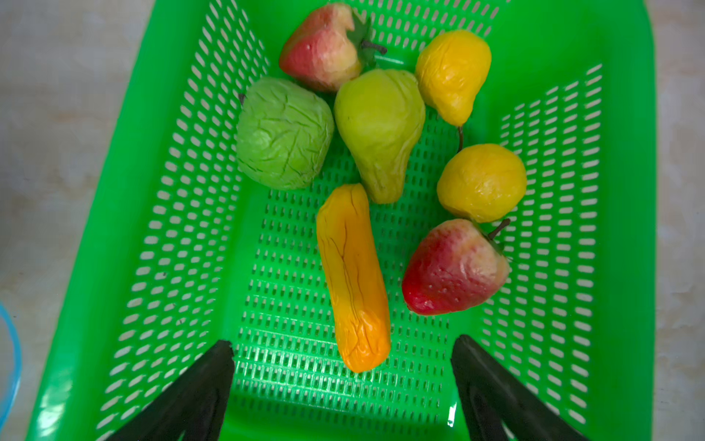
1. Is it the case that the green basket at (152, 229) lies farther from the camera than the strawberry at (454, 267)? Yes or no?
No
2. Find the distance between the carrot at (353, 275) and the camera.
16.5 cm
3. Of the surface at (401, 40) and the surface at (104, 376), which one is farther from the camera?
The surface at (401, 40)
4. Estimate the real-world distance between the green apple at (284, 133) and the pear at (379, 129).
5.9 cm
